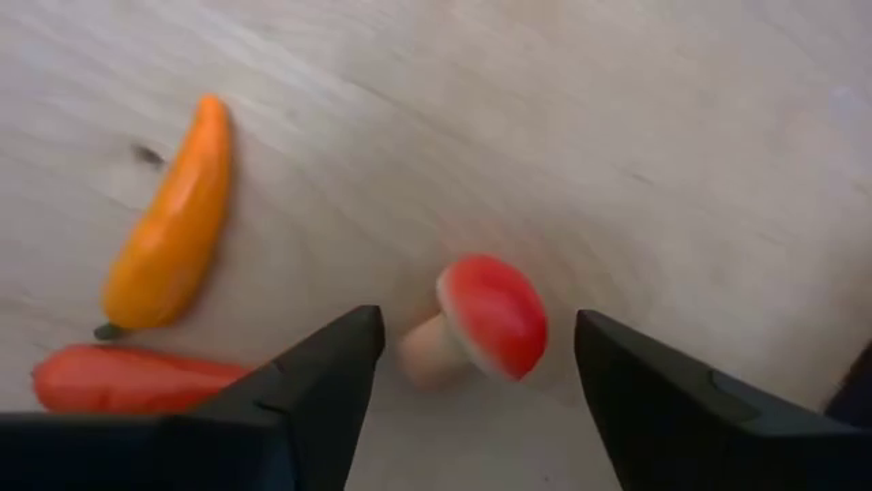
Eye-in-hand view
Question: Give me the longest visible dimension of the orange pepper seen at column 161, row 265.
Answer: Around 4.6 cm, longest side.

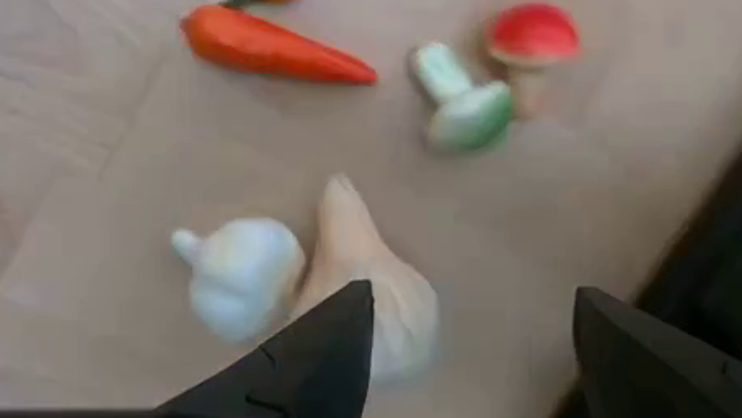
Question: Give me the longest visible dimension of the orange carrot seen at column 234, row 38.
Answer: Around 5.2 cm, longest side.

